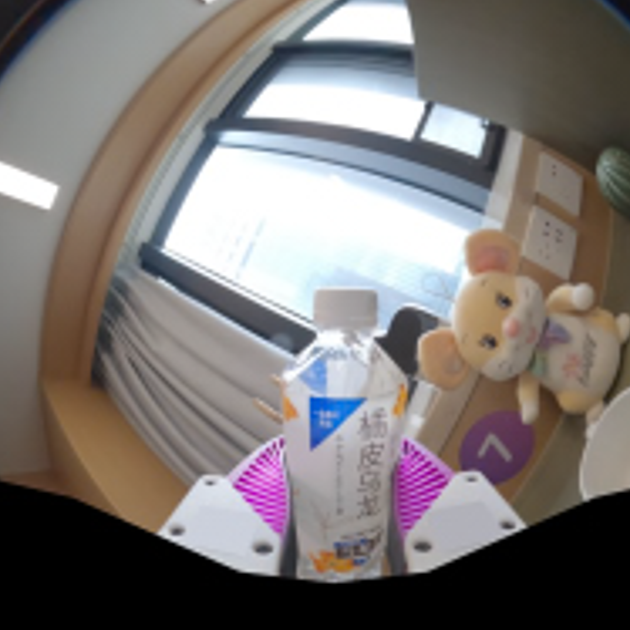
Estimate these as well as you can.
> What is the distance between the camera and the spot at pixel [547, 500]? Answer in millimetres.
It's roughly 214 mm from the lens.
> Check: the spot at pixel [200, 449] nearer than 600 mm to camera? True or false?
False
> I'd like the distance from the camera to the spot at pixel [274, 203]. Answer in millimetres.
Its depth is about 1224 mm.
